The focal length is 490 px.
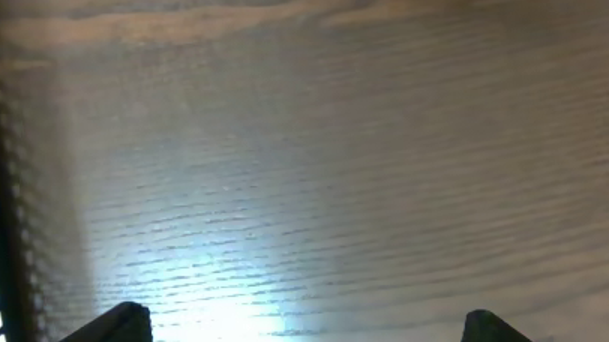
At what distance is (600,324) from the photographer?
0.867ft

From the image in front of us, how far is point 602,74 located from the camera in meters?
0.244

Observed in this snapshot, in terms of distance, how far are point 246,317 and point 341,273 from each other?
0.057 meters

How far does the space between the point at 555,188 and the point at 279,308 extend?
0.159 meters

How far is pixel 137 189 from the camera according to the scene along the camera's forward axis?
255mm

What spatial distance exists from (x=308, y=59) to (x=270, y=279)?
11.8 cm

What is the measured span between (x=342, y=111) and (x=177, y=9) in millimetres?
97

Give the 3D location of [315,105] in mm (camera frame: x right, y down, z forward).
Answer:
(6, -33, 248)

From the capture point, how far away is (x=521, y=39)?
0.242m

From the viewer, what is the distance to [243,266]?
26.1 cm

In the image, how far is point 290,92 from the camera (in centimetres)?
24.7

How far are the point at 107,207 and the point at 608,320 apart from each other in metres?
0.277

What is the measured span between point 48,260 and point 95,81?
0.328ft

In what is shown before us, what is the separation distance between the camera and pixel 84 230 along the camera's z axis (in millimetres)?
259

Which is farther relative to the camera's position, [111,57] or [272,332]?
[272,332]

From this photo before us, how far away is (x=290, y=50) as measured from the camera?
243mm

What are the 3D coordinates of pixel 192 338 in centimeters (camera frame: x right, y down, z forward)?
(-6.1, 9.2, 26.8)

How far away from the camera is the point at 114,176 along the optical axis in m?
0.254

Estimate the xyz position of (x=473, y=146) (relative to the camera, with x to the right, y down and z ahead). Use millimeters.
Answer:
(87, -13, 250)

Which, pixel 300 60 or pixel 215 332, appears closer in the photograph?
pixel 300 60
